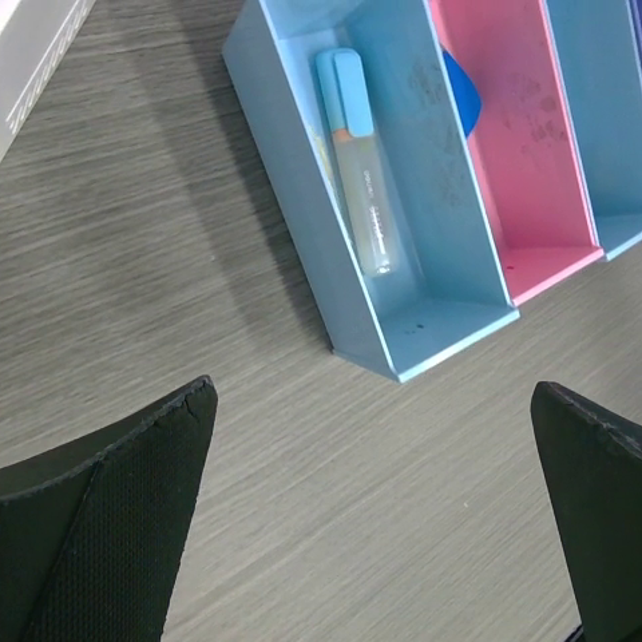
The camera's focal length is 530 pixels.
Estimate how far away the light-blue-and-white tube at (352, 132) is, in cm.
26.6
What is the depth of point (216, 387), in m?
0.264
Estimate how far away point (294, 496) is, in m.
0.292
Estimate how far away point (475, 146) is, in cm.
33.3
